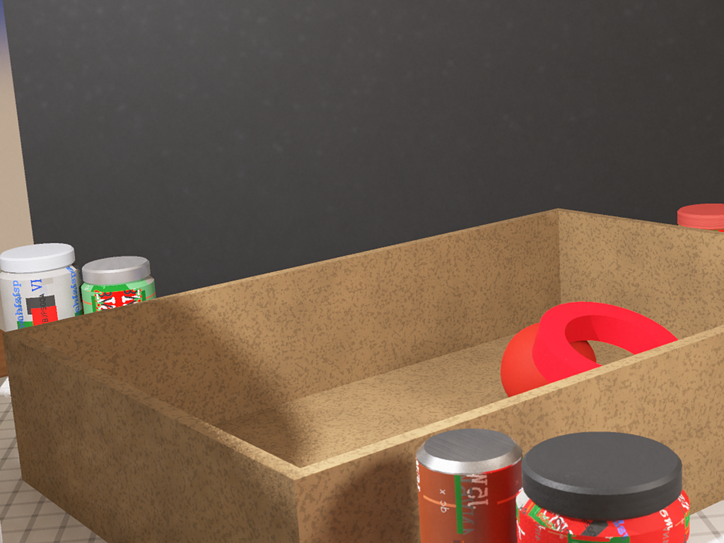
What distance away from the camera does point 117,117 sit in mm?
1416

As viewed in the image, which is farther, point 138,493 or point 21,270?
point 21,270

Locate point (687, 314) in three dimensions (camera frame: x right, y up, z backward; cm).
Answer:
(30.6, -4.1, -114.6)

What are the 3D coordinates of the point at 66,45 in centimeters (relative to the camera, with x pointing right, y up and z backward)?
(-33.8, 25.8, -139.4)

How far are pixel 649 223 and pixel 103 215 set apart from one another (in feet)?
2.106

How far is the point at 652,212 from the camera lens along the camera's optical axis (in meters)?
1.483

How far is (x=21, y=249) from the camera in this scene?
1.191 metres

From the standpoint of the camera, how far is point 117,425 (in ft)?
2.563

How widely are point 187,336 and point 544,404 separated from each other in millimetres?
391

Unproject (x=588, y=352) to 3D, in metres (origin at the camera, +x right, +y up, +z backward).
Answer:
(0.182, -0.065, -0.979)

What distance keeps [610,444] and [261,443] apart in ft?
1.532

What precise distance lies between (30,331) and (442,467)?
45.3 centimetres

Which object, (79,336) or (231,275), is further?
(231,275)

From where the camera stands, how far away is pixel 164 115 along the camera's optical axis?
4.656ft

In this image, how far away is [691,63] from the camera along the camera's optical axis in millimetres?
1445

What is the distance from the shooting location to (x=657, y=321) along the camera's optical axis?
1178 millimetres

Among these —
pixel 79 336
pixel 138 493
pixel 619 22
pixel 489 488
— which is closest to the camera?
pixel 489 488

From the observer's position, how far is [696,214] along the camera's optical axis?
3.907 feet

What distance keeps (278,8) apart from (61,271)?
430 millimetres

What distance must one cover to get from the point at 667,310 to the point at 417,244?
24.9cm

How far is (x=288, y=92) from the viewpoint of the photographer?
142.2 cm

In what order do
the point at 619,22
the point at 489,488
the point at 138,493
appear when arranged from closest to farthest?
the point at 489,488, the point at 138,493, the point at 619,22
